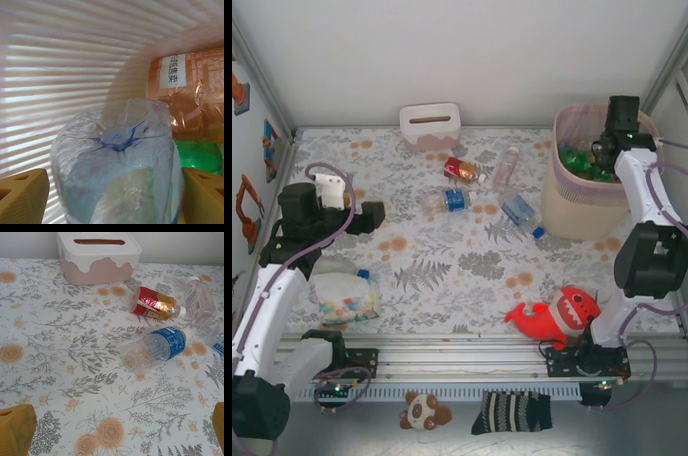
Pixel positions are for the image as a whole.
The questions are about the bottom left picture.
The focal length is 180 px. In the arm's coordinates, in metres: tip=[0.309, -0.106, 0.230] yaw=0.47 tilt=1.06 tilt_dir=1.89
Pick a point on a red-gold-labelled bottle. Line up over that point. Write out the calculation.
Red-gold-labelled bottle: pixel (155, 306)
Going straight down, the gripper lands at: (86, 449)
Offset right in the picture ≈ 0.123 m
Offset up in the picture ≈ 0.281 m
Picture right, in the arm's axes = (cos(yaw), sin(yaw)) = (cos(0.47), sin(0.47)) = (0.892, 0.453)
Picture up, in the arm's axes = (-sin(yaw), cos(yaw)) = (-0.453, 0.892)
Move = offset right × picture right + offset up × picture up = 0.123 × (0.892, 0.453) + 0.281 × (-0.453, 0.892) = (-0.018, 0.306) m
Target = tip + move = (0.309, -0.106) + (-0.018, 0.306) = (0.291, 0.200) m
Distance to move = √((-0.018)² + 0.306²) = 0.307 m
Lined up before moving (within 0.02 m)? 0.307 ≥ 0.02, so no
